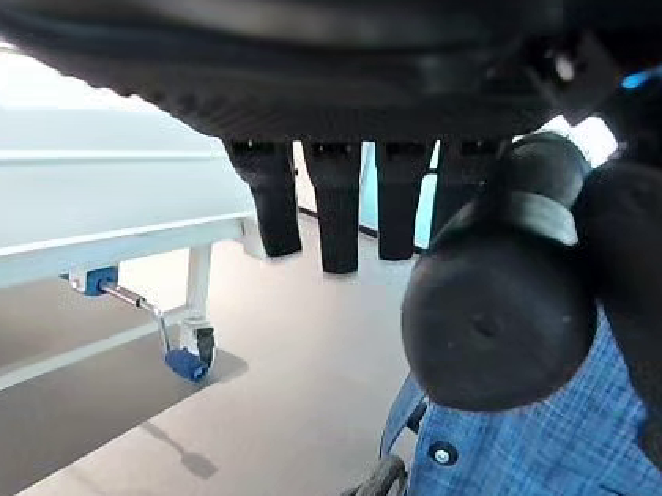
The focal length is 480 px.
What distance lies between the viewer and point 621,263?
0.219 ft

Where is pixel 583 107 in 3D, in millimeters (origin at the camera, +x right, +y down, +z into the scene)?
(34, -19, 63)

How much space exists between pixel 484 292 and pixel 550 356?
16 mm

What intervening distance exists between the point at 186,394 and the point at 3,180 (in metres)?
0.612

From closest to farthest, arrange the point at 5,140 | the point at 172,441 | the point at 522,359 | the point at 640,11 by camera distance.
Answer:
1. the point at 640,11
2. the point at 522,359
3. the point at 5,140
4. the point at 172,441

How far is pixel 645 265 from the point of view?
0.210ft

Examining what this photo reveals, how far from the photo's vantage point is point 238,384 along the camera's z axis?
1045mm

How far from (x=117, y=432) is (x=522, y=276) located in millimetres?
943

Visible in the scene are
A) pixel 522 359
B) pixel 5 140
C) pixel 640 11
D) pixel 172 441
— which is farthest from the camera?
pixel 172 441

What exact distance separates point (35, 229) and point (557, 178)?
0.559 metres

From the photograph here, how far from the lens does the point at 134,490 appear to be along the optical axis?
745 mm

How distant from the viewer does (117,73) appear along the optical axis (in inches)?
2.66

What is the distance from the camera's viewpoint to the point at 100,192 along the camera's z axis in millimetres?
586

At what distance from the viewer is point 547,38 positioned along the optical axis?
5.7 cm

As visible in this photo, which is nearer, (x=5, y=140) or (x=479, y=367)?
(x=479, y=367)

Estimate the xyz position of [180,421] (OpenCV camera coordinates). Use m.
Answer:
(-0.285, 0.330, 0.909)

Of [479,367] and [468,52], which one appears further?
[479,367]

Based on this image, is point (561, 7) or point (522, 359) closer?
point (561, 7)

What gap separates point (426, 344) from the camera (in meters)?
0.091

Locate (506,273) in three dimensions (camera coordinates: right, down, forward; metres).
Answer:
(0.029, 0.004, 0.077)

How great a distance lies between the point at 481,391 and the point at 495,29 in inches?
2.41

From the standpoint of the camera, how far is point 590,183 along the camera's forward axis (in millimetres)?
67
